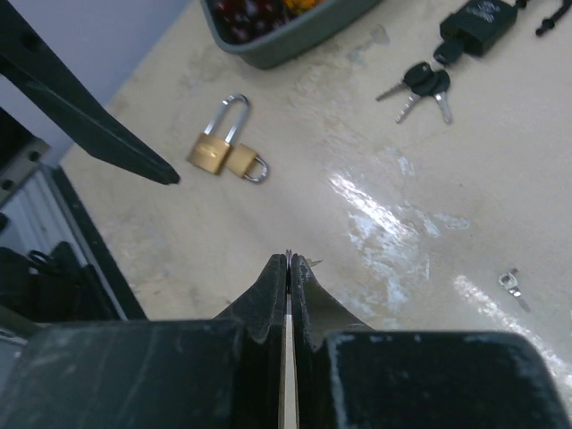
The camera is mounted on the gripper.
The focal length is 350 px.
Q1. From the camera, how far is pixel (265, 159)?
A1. ~0.439 m

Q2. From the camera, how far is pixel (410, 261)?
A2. ~0.337 m

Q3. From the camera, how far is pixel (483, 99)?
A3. ~0.350 m

